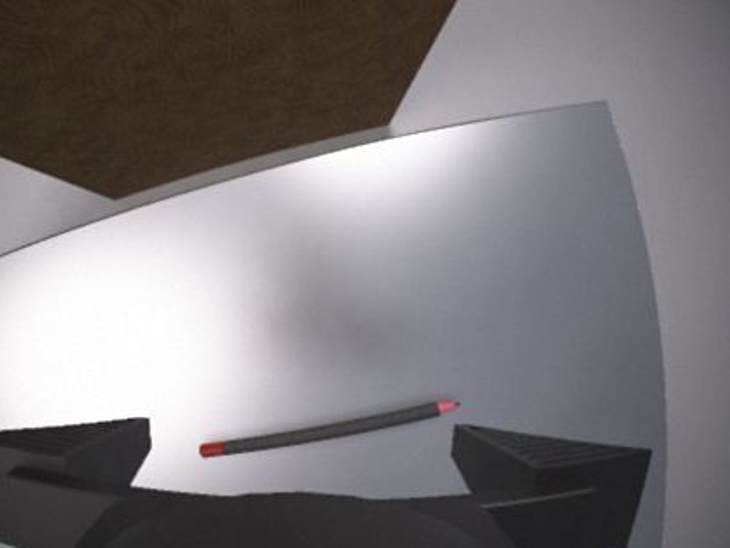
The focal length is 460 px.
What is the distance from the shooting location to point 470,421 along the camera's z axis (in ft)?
0.813

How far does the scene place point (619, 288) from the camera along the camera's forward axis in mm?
260

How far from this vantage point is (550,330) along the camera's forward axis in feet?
0.833

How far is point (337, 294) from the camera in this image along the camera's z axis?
0.782ft

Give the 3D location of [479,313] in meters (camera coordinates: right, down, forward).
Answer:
(0.064, 0.021, 0.248)

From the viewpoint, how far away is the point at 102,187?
0.693 m

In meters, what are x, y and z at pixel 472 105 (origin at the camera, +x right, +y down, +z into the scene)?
(0.228, -0.346, 0.889)

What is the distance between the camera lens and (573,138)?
10.10 inches

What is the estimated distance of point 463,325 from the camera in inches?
9.72

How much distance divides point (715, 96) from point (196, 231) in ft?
4.712

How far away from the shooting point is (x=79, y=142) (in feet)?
1.590

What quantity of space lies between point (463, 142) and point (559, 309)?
0.112 meters

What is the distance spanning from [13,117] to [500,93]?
878mm
